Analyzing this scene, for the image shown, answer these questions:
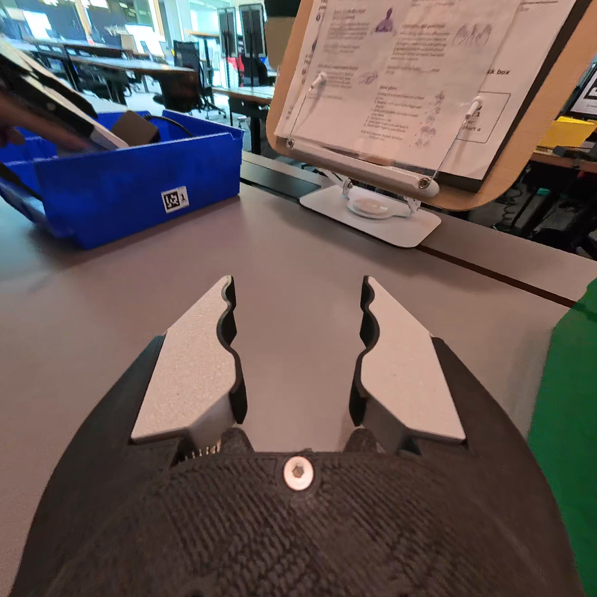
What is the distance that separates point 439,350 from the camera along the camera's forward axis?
0.083m

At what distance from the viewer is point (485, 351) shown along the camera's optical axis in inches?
9.66

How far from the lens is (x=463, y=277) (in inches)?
13.15

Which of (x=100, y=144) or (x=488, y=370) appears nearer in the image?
(x=488, y=370)

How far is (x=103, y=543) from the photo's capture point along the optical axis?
41 mm

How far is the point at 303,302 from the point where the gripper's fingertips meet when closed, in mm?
123

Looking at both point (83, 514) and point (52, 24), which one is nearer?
point (83, 514)

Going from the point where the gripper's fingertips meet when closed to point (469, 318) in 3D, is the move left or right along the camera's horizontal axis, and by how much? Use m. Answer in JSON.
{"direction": "right", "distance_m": 0.190}

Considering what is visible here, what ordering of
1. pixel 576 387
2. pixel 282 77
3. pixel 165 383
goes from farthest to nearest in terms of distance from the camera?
1. pixel 282 77
2. pixel 576 387
3. pixel 165 383

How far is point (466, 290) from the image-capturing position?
1.031 ft

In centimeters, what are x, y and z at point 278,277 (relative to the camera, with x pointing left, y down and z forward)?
(2.4, -2.5, 30.1)

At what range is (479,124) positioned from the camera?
0.260m

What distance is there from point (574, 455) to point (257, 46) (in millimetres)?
3118

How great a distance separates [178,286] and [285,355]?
0.479 feet

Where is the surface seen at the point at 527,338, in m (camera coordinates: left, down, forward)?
(-0.240, 0.042, 0.262)

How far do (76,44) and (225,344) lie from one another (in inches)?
190.08

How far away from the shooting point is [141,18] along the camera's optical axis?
14.274 ft

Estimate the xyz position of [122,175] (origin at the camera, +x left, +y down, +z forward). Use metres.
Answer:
(0.205, -0.143, 0.292)

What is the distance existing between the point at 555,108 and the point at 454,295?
0.638 ft

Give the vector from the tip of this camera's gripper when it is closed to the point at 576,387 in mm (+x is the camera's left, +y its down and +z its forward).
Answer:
(-184, 73, 13)

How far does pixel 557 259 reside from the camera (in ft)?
1.281

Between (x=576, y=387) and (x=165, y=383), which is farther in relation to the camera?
(x=576, y=387)

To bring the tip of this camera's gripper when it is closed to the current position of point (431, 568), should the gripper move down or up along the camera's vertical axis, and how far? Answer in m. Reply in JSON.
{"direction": "down", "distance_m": 0.056}

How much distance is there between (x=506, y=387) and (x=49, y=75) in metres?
0.567

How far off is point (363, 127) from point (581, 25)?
0.193 meters

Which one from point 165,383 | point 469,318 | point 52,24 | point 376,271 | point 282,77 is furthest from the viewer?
point 52,24

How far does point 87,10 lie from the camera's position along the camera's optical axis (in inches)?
155.41
